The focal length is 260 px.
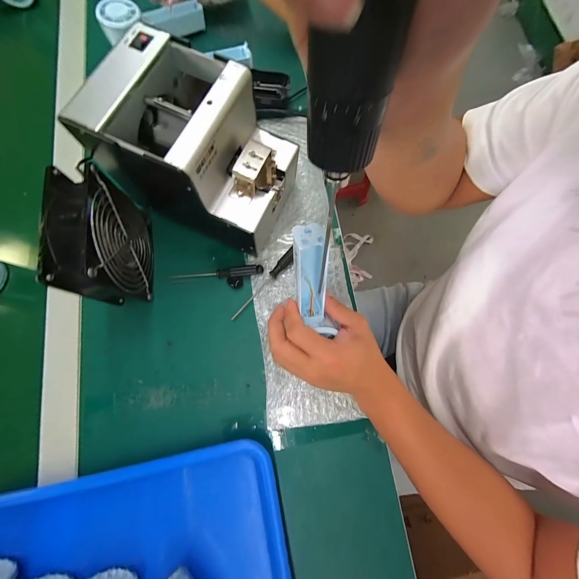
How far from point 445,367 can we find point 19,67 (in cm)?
94.9

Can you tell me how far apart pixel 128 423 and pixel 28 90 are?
2.442 feet

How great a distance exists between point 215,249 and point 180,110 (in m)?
0.155

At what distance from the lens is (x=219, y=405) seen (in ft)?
0.994

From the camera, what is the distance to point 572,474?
0.189 m

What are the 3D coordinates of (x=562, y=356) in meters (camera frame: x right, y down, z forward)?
(0.215, 0.052, 0.204)

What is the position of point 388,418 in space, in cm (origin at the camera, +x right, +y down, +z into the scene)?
(10.7, 14.0, 28.2)

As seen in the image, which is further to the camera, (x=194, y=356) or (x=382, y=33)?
(x=194, y=356)

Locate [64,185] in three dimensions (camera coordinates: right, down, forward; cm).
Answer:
(-21.3, -9.9, 24.7)

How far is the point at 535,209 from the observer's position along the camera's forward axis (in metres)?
0.223

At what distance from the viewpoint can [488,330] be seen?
270mm

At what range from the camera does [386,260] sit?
3.572 feet

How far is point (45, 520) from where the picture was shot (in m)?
0.291

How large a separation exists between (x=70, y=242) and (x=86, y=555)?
0.323m

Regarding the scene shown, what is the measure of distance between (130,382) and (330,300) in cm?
25.4

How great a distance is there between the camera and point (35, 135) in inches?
24.34

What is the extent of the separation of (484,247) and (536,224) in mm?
49

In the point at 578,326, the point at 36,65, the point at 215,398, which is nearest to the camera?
the point at 578,326

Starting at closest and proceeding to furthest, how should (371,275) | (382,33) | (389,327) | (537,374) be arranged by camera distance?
(382,33)
(537,374)
(389,327)
(371,275)

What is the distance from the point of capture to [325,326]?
0.262m

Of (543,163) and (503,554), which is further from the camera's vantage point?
(503,554)

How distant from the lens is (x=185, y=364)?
12.50 inches

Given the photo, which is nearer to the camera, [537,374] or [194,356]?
[537,374]
